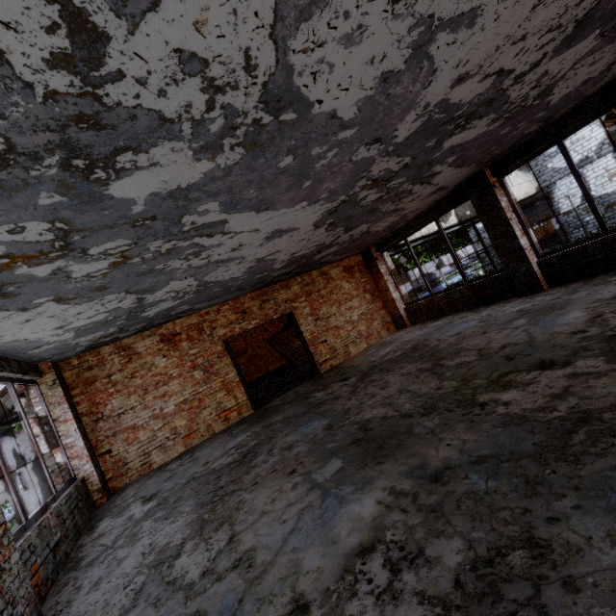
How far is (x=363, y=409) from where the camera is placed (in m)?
4.89

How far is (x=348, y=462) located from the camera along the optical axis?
11.3 ft

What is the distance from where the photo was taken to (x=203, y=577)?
8.64 ft

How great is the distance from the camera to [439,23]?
2279 millimetres

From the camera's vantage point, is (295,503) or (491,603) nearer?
(491,603)

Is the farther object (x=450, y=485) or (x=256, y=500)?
(x=256, y=500)

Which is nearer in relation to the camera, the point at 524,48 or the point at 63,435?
the point at 524,48

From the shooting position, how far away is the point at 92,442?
702 cm

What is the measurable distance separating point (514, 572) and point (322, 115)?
11.1 ft

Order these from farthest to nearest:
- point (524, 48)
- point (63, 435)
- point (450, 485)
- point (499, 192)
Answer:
point (499, 192), point (63, 435), point (524, 48), point (450, 485)

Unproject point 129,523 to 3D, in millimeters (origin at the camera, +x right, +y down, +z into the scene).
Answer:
(-2695, 3247, 4648)

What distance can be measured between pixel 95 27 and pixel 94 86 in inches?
12.1

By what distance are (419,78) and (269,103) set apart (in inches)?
59.8

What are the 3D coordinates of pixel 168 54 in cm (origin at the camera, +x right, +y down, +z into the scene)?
(-74, -135, 164)

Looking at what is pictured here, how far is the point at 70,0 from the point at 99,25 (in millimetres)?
128

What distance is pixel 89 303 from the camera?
451 centimetres

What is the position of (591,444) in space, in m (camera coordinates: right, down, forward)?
(1.99, 0.95, 2.16)

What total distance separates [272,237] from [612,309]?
511cm

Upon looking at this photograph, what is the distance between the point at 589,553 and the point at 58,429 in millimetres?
8249

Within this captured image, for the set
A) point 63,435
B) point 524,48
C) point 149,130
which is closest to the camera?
point 149,130

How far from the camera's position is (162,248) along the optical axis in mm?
3832

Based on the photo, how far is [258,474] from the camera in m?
4.23

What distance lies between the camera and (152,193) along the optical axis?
8.89ft
